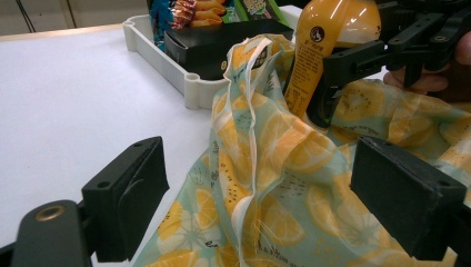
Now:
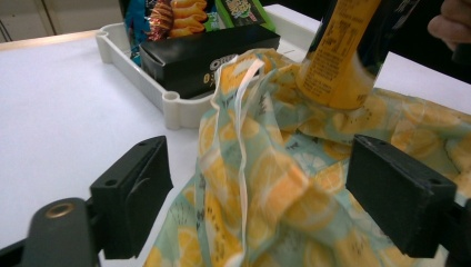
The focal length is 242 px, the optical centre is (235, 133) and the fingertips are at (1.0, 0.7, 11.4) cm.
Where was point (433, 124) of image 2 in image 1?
[428, 110]
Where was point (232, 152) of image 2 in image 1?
[243, 120]
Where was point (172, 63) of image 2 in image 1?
[194, 47]
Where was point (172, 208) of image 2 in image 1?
[191, 172]
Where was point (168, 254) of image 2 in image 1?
[187, 208]
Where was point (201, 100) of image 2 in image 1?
[219, 81]
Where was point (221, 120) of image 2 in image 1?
[232, 93]
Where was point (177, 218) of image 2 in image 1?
[195, 180]
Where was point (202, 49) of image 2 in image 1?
[221, 37]
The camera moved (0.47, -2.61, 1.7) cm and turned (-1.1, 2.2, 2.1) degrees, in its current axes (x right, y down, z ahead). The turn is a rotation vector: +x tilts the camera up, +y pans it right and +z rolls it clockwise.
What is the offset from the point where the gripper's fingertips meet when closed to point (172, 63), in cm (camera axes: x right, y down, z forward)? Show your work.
In image 1: (194, 47)
Lens distortion: small
Without the rotation = (194, 47) rotated by (1.1, -2.2, -2.1) degrees = (181, 43)
Shift in y = 43 - 63 = -20 px
Pixels from centre = 43 - 133 = -90 px
Depth = (focal length * move down - pixels from centre * move ahead) / shift = (242 * (-2.61) - (-90) * 1.7) / (-20) = (-631.62 - (-153)) / (-20) = -478.62 / (-20) = 23.9 cm
Right of the camera = (x - centre x) * depth / focal length = (172 - 235) * 23.9 / 242 = -6.2 cm
Down from the camera = (y - centre y) * depth / focal length = (63 - 133) * 23.9 / 242 = -6.9 cm
Offset = (right, down, depth) - fingertips = (-6.2, -6.9, 23.9) - (1.0, 0.7, 11.4) = (-7.2, -7.6, 12.5) cm
Would closing now pinch that exact spot? no
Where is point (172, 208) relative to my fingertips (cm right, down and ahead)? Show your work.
In image 1: (191, 172)
Lens distortion: small
Without the rotation = (191, 172) rotated by (1.1, -2.2, -2.1) degrees = (183, 169)
Shift in y = 169 - 208 = -39 px
Pixels from centre = 169 - 133 = 36 px
Depth = (focal length * move down - pixels from centre * move ahead) / shift = (242 * (-2.61) - 36 * 1.7) / (-39) = (-631.62 - 61.2) / (-39) = -692.82 / (-39) = 17.8 cm
Right of the camera = (x - centre x) * depth / focal length = (172 - 235) * 17.8 / 242 = -4.6 cm
Down from the camera = (y - centre y) * depth / focal length = (208 - 133) * 17.8 / 242 = 5.5 cm
Offset = (right, down, depth) - fingertips = (-4.6, 5.5, 17.8) - (1.0, 0.7, 11.4) = (-5.6, 4.8, 6.4) cm
Would closing now pinch that exact spot? no
